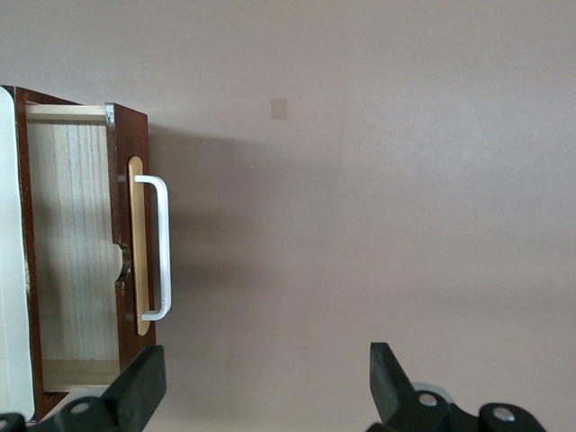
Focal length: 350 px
[request] Determine the axial distance between the fingertips and the white handle near (153, 315). (in centimetres) Digits only.
[reply] 23.4
[request] Work out how far left or right the white handle near (153, 315) is from the claw. (in centimetres) Digits only. Use signs: + is right.
[reply] -14.8
